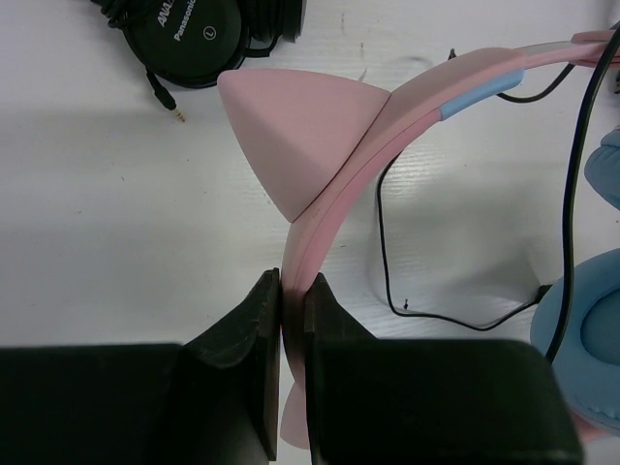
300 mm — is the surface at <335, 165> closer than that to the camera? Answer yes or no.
Yes
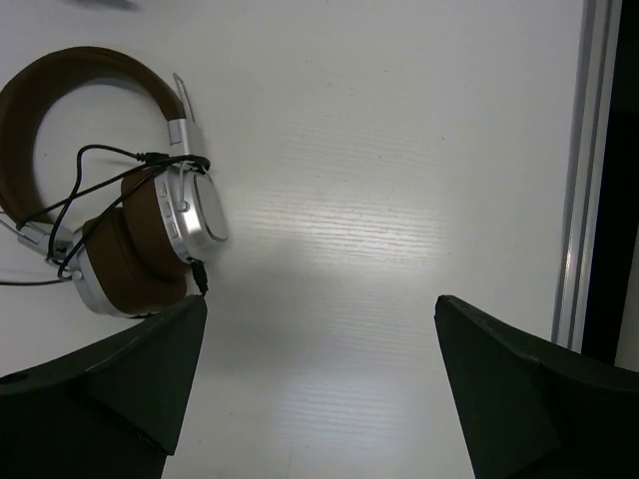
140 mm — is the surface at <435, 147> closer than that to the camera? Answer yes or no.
No
